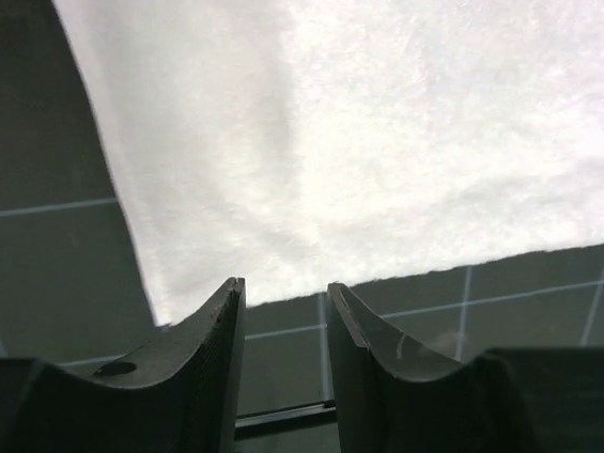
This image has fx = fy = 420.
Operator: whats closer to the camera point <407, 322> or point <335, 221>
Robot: point <335, 221>
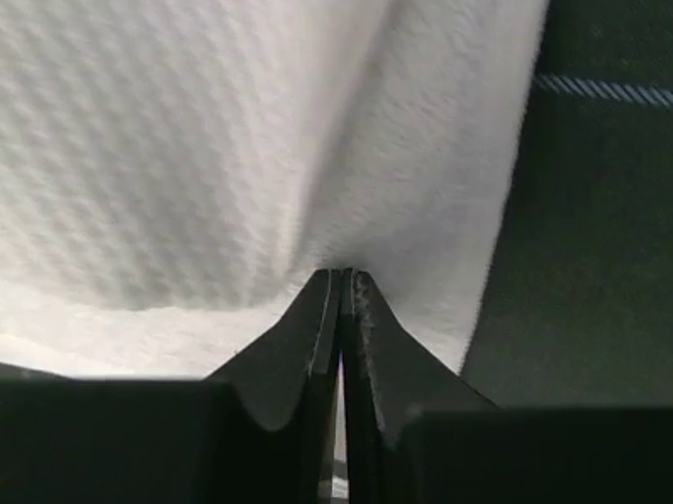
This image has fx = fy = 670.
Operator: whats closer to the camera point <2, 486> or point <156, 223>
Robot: point <2, 486>
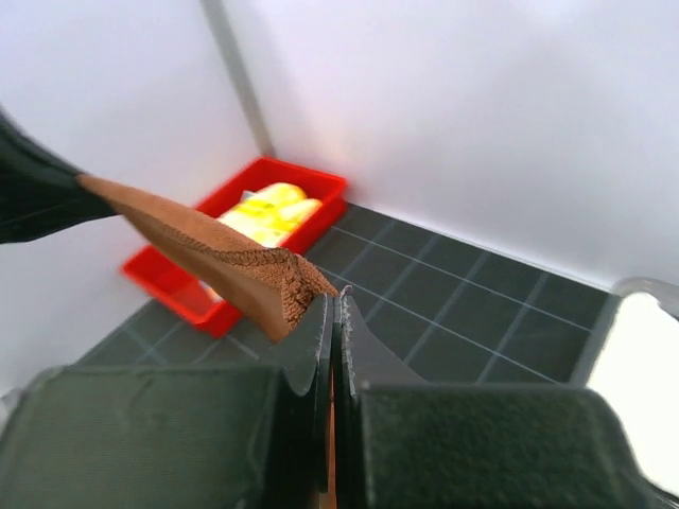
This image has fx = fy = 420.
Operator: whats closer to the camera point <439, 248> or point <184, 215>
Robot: point <184, 215>
